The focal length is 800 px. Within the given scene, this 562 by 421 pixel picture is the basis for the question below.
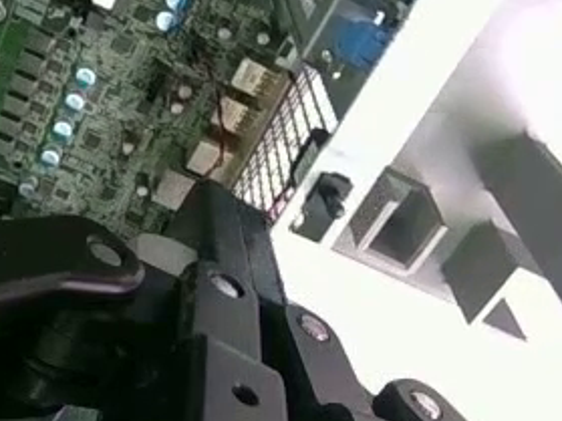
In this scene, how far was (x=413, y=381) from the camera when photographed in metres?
0.123

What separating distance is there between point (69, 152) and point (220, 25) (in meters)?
0.089

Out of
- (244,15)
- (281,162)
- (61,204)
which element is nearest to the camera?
(281,162)

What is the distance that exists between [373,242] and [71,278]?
280 mm

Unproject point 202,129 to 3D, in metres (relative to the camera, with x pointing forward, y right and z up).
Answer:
(0.338, -0.034, 0.034)

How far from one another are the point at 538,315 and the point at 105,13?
0.891 feet

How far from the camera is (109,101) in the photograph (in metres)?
0.347

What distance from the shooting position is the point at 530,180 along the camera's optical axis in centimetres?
36.8

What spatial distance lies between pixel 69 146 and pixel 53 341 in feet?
0.870

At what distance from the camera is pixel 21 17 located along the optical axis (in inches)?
12.83

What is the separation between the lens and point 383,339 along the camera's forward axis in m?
0.441

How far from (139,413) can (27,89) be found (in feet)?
0.862

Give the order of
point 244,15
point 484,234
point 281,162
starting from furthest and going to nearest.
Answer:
point 484,234, point 244,15, point 281,162

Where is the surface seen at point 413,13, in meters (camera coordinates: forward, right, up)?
(0.187, 0.029, 0.044)

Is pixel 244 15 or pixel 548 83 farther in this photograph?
pixel 548 83

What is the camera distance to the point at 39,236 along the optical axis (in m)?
0.104

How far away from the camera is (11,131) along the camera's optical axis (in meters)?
0.341

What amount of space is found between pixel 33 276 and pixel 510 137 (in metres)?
0.324

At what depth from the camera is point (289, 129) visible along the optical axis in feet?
0.918

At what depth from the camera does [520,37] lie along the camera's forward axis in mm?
365

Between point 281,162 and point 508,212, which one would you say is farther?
point 508,212

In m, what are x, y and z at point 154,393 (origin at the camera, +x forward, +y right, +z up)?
(0.099, -0.016, -0.023)
